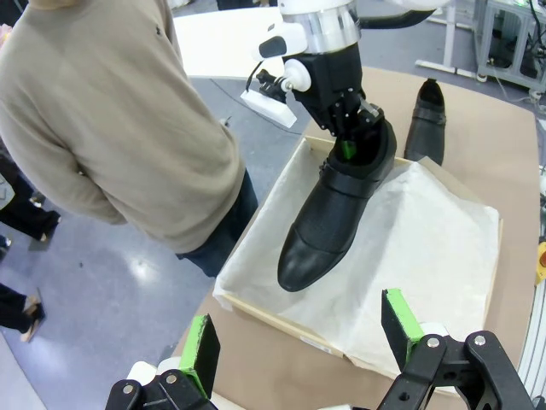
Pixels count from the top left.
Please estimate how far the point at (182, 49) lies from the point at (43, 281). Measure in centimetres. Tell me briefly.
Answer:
Roughly 213.6 cm.
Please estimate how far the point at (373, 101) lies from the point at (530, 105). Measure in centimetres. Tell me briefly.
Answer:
Roughly 182.1 cm.
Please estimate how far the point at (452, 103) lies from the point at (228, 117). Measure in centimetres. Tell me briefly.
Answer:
Roughly 176.4 cm.
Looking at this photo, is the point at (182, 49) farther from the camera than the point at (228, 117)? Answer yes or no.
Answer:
no
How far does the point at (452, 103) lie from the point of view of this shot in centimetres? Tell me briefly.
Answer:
Around 69.4 cm.
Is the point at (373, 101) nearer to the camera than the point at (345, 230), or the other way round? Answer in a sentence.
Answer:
The point at (345, 230) is nearer.
